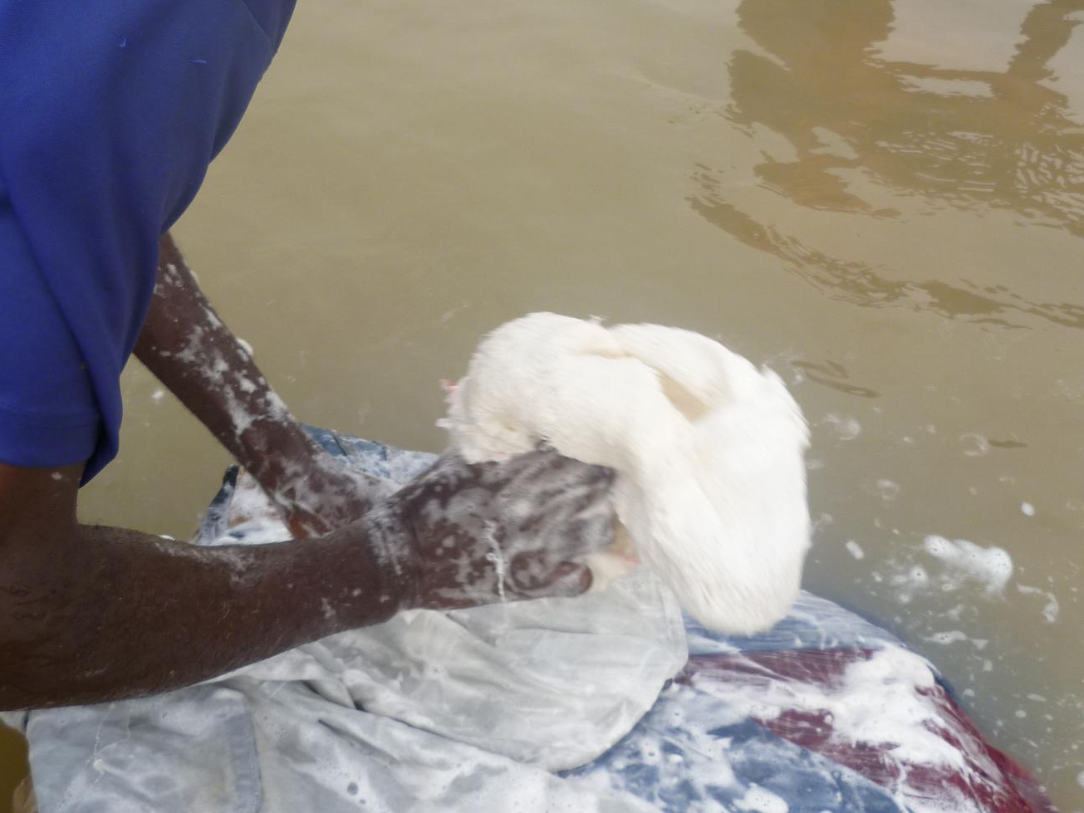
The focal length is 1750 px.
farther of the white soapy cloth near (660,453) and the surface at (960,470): the surface at (960,470)
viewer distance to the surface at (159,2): 2.9 ft
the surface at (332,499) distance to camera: 4.7 ft
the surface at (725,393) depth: 4.0 ft
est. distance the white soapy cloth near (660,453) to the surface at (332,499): 1.2 ft
